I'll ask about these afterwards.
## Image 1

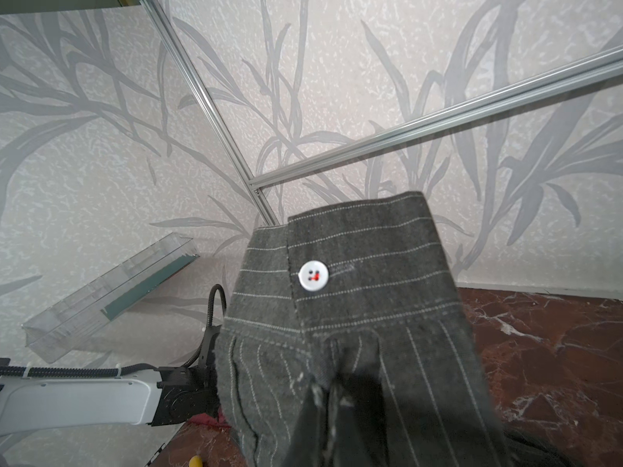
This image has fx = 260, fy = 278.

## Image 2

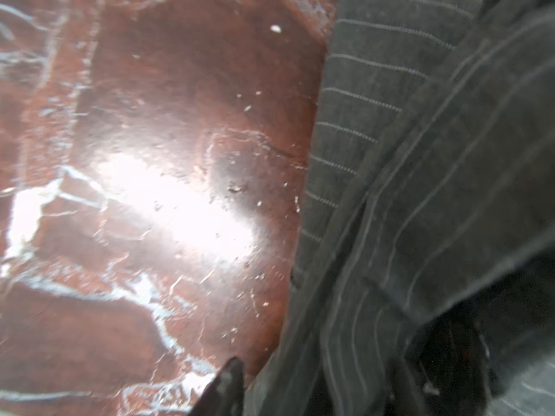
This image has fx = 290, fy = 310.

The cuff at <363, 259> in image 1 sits 10.1cm from the camera.
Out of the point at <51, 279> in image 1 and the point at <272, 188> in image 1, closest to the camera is the point at <51, 279> in image 1.
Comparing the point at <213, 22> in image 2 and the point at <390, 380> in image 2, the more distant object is the point at <213, 22> in image 2.
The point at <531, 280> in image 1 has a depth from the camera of 56.1cm.
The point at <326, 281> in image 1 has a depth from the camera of 10.2cm.
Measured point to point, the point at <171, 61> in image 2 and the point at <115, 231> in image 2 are 7.8cm apart.
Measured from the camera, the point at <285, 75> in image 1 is 66.0cm away.
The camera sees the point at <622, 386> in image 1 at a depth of 35.7cm.
